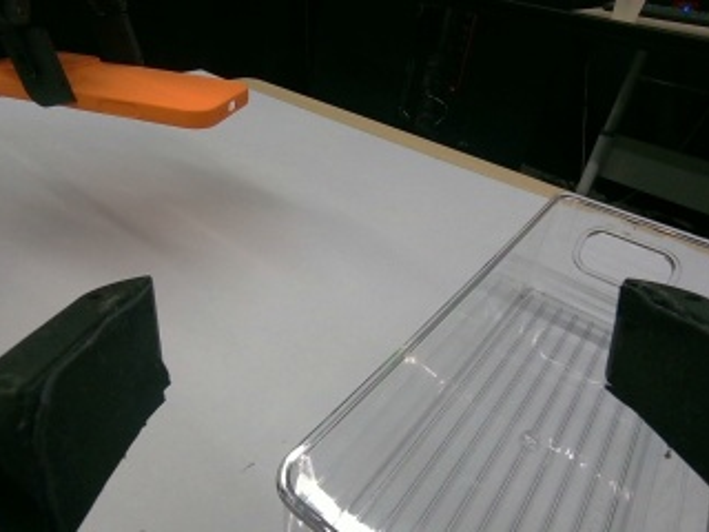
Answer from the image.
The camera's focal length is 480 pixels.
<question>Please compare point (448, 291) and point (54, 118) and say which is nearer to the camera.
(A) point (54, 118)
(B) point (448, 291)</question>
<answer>(B) point (448, 291)</answer>
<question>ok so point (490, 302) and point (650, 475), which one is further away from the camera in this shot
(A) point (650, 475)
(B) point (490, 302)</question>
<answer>(B) point (490, 302)</answer>
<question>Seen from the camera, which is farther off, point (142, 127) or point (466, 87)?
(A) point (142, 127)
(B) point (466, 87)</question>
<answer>(B) point (466, 87)</answer>
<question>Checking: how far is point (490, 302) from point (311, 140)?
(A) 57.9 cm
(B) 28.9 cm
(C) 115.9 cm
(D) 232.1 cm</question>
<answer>(B) 28.9 cm</answer>
